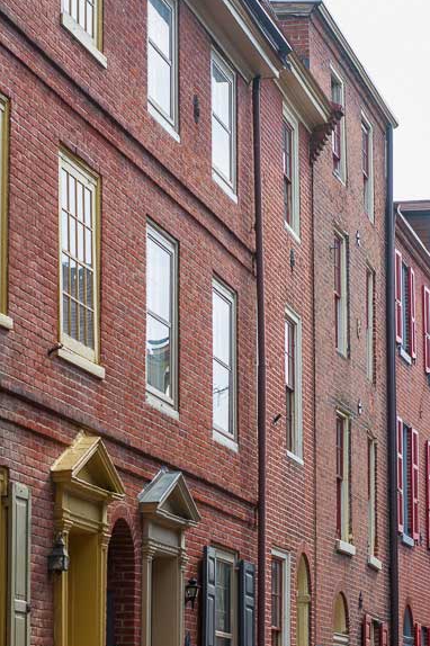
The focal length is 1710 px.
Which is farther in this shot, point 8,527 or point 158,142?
point 158,142

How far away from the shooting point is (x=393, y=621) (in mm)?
28369

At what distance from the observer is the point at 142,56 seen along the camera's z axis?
54.1ft

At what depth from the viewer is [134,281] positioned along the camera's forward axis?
15.9m

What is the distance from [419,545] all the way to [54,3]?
19.2 metres

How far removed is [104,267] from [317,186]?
9816 millimetres

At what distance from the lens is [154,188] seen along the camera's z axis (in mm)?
16735

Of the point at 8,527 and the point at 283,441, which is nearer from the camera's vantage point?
the point at 8,527

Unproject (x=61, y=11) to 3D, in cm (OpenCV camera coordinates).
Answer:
(-128, -260, 1437)

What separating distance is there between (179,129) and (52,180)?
3971 mm

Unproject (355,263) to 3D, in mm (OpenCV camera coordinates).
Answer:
(2204, -929, 26882)

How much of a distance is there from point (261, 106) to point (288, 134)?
2053mm

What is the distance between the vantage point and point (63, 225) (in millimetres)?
14356

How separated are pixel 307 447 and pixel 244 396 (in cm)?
351

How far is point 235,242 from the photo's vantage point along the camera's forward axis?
19647 millimetres

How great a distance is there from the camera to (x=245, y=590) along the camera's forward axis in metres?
19.1

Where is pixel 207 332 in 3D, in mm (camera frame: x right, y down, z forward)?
(-79, 103, 18370)

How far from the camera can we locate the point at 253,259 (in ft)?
66.8

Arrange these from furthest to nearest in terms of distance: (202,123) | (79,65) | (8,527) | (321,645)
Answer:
(321,645) > (202,123) > (79,65) > (8,527)

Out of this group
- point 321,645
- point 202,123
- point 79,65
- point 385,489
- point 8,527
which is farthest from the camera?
point 385,489

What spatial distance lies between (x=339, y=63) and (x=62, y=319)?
44.5 ft

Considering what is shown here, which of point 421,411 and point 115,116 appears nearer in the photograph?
point 115,116

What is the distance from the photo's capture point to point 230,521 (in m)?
19.0
